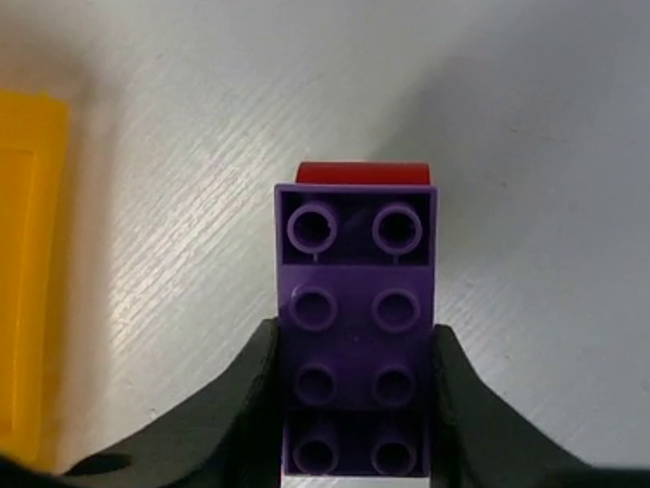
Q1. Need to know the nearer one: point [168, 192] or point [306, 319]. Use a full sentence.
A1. Of point [168, 192] and point [306, 319], nearest the camera position is point [306, 319].

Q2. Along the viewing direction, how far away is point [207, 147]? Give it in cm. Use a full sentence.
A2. Measured from the camera, point [207, 147] is 22.6 cm away.

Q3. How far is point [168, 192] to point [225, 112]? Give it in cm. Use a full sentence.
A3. As the crow flies, point [168, 192] to point [225, 112] is 3.3 cm.

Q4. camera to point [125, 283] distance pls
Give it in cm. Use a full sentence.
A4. Point [125, 283] sits 24.0 cm from the camera.

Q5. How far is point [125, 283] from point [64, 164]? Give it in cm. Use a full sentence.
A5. Point [125, 283] and point [64, 164] sit about 4.4 cm from each other.

